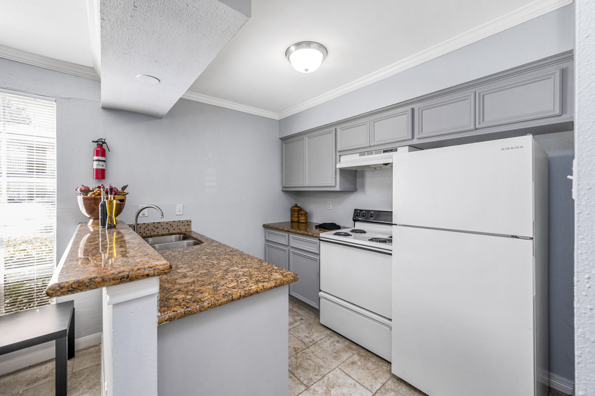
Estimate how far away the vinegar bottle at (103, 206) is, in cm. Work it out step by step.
Edges: (103, 184), (103, 227)
Physical size ~ 29.2 cm
Size in pixels = 227 - 184 = 43 px
Focal length ~ 250 px
Depth = focal length * physical size / size in pixels = 250 * 29.2 / 43 = 169.8 cm
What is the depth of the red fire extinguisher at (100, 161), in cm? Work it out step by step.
Edges: (99, 138), (100, 179)
Physical size ~ 36.9 cm
Size in pixels = sqrt((100 - 99)**2 + (179 - 138)**2) = 41 px
Depth = focal length * physical size / size in pixels = 250 * 36.9 / 41 = 225.0 cm
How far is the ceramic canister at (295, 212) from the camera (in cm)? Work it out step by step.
Edges: (296, 203), (296, 222)
Physical size ~ 26.4 cm
Size in pixels = 222 - 203 = 19 px
Depth = focal length * physical size / size in pixels = 250 * 26.4 / 19 = 347.4 cm
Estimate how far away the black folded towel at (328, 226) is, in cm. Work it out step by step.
Edges: (314, 226), (340, 226)
Physical size ~ 30.5 cm
Size in pixels = 340 - 314 = 26 px
Depth = focal length * physical size / size in pixels = 250 * 30.5 / 26 = 293.3 cm
